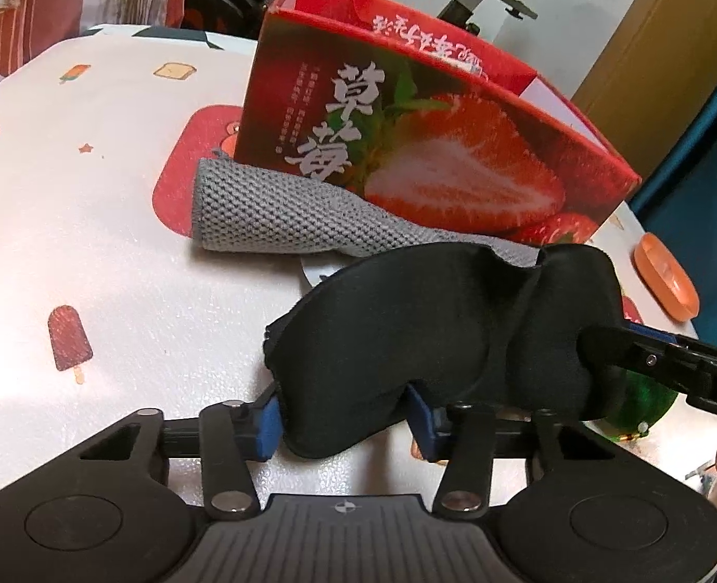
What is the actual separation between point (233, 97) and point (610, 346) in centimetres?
36.4

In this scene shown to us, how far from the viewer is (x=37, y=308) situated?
0.148 metres

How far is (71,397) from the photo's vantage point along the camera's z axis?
5.30 inches

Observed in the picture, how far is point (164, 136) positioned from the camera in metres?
0.259

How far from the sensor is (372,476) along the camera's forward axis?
168 mm

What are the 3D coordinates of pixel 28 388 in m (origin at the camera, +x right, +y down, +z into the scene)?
(-0.151, 0.044, 0.126)

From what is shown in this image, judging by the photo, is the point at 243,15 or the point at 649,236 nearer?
the point at 649,236

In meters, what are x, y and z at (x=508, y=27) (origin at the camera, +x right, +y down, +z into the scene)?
(0.489, -0.846, 0.970)

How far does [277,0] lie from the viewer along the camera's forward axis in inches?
6.99

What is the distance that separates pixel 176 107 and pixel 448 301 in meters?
0.287

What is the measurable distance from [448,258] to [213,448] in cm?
12.5

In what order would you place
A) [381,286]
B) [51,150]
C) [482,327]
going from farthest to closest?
[51,150]
[482,327]
[381,286]

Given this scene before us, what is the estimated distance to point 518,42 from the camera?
91.9 centimetres

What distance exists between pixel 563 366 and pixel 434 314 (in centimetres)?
8.0

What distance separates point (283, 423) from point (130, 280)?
11.7 centimetres

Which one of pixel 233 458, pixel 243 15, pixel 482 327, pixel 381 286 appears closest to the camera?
pixel 233 458

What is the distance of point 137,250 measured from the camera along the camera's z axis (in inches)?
7.65

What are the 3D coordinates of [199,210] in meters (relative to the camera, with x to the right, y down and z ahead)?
(-0.076, -0.039, 0.173)

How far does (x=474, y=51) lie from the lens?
36.6 cm

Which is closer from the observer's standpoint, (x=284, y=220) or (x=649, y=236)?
(x=284, y=220)

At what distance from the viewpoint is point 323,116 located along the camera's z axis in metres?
0.212

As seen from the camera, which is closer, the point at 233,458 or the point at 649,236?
the point at 233,458

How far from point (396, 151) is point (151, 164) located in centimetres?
17.1
